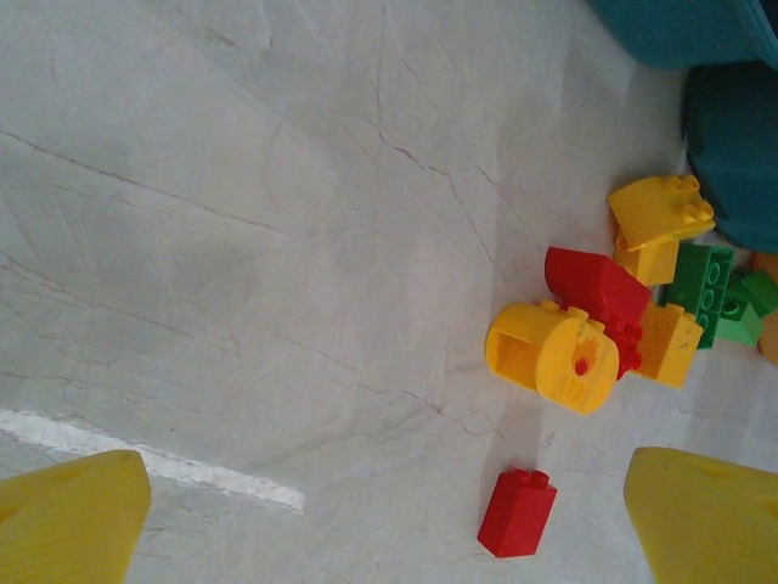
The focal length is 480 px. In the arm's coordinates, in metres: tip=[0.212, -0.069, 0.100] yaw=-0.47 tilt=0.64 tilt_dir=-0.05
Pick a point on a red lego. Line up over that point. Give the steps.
Red lego: at (523, 498)
Going straight down, the gripper lands at: (243, 355)
Error right in the image: about 0.130 m
Error up in the image: about -0.098 m
Image right, in the arm's axes = (cos(yaw), sin(yaw)) = (cos(-0.47), sin(-0.47)) = (0.892, -0.453)
Image up, in the arm's axes = (-sin(yaw), cos(yaw)) = (0.453, 0.892)
Move = error right * image right + error up * image up = 0.130 * (0.892, -0.453) + (-0.098) * (0.453, 0.892) = (0.072, -0.146) m
Goal = tip + move = (0.212, -0.069) + (0.072, -0.146) = (0.284, -0.215) m
Distance to move = sqrt(0.072^2 + (-0.146)^2) = 0.163 m
Lined up already (within 0.02 m)? 0.163 >= 0.02, so no
